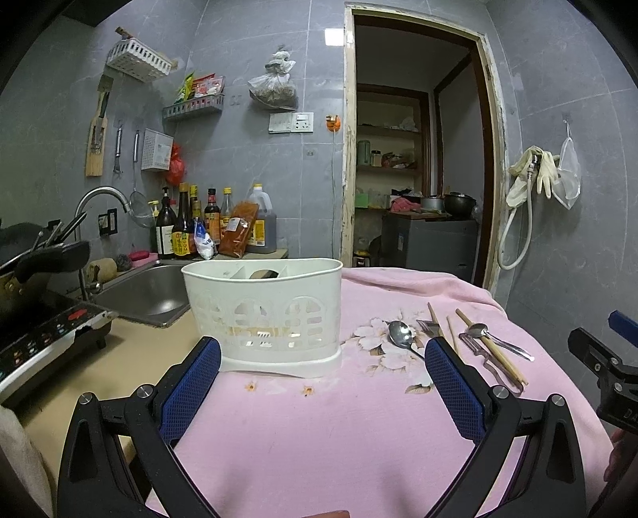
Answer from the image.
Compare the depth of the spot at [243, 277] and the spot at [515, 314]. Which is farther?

spot at [515, 314]

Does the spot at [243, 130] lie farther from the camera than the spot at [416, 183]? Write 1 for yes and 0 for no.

0

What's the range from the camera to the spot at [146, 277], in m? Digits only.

0.644

